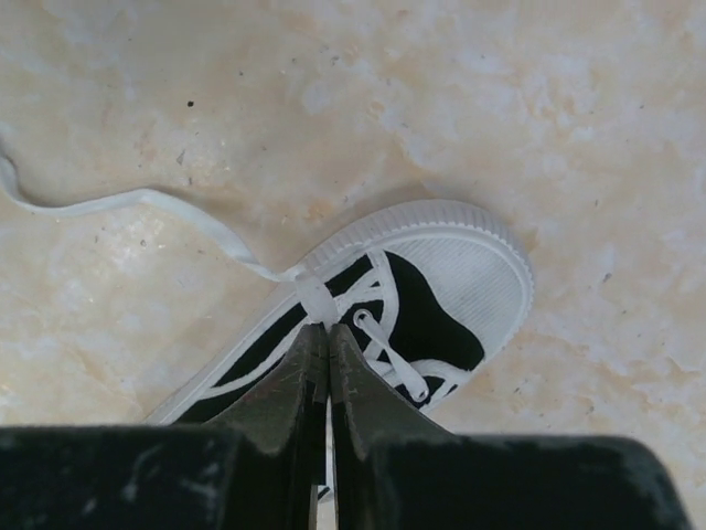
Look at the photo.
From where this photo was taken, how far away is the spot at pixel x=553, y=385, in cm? It's roughly 28.8 cm from the lens.
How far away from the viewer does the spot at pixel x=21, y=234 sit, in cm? It's about 22.7 cm away.
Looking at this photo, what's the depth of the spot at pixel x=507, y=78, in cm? Approximately 24.4 cm.
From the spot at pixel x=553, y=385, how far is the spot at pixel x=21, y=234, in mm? About 302 mm, straight-line.
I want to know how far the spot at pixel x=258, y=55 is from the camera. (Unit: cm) Its depth is about 22.5 cm.
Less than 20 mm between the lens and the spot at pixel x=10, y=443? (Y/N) N.
